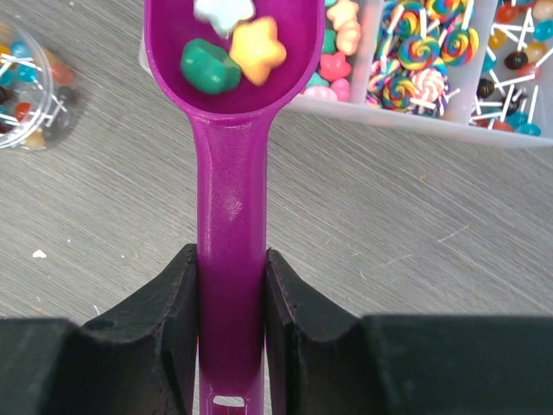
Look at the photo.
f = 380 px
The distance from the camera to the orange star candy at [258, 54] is thirteen centimetres.
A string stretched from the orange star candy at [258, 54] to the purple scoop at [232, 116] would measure three centimetres.
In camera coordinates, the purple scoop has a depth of eleven centimetres.
